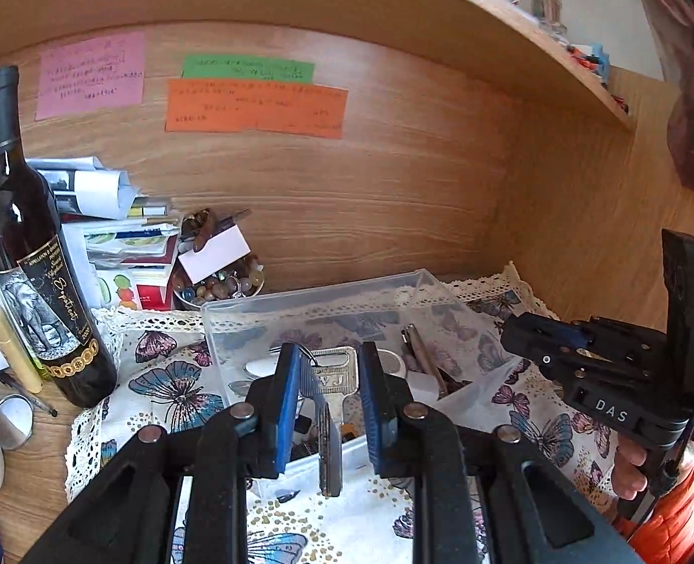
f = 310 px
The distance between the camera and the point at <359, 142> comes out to 36.1cm.
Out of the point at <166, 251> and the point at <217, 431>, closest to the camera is the point at <217, 431>.
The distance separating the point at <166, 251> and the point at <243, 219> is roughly 13.0cm.
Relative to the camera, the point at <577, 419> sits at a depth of 26.7cm.
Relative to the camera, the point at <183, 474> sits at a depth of 6.2cm.
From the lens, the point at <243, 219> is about 36.3cm away.
